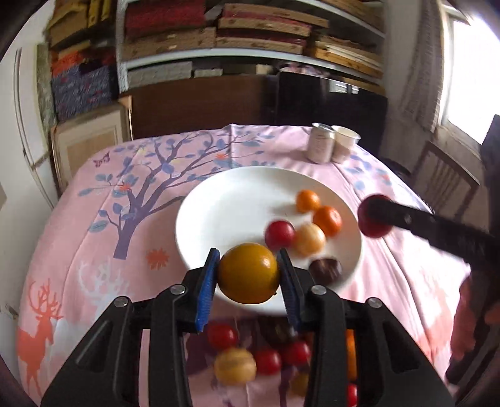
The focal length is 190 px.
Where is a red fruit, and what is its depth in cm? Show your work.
Position in the image: (279, 233)
Endpoints: (264, 240), (294, 229)
Apparent span = sqrt((294 - 264)^2 + (240 - 229)^2) = 32 px
Physical span ≈ 3.9 cm
Distance = focal length * physical span / apparent span = 190 * 3.9 / 32 = 23.2 cm
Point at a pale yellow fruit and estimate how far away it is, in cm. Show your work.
Position in the image: (309, 239)
Endpoints: (301, 225), (314, 255)
Apparent span = sqrt((314 - 301)^2 + (255 - 225)^2) = 33 px
Physical span ≈ 4.1 cm
Distance = focal length * physical span / apparent span = 190 * 4.1 / 33 = 23.6 cm
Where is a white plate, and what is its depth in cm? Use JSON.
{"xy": [218, 213], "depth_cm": 28.9}
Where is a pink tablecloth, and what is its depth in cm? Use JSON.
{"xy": [109, 234], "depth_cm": 24.9}
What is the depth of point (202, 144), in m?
0.48
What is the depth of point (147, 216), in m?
0.29
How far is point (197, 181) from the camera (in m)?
0.37
